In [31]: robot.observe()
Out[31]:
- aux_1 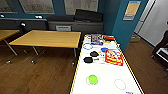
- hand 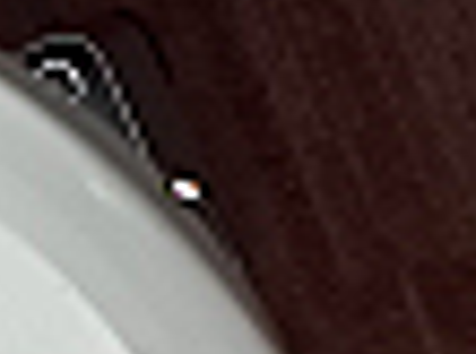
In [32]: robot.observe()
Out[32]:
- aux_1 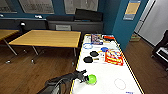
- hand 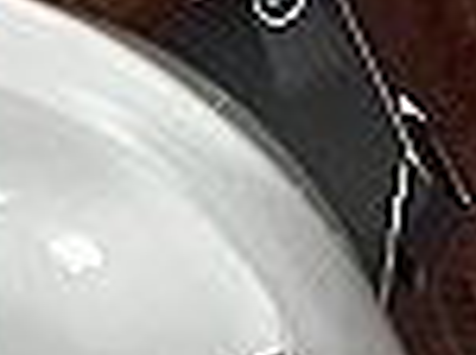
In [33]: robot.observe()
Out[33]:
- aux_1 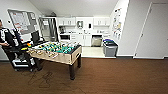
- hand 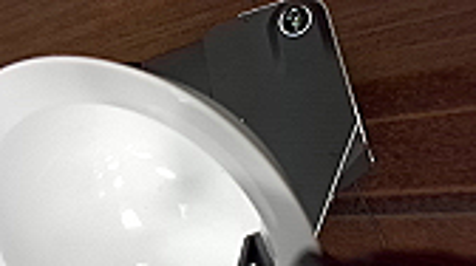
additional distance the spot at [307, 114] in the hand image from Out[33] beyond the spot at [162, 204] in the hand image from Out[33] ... 24 centimeters
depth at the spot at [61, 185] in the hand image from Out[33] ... 15 centimeters
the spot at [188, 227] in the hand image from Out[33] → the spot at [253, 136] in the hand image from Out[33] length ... 7 centimeters
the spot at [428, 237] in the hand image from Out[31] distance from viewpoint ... 102 centimeters
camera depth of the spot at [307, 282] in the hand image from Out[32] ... 14 centimeters
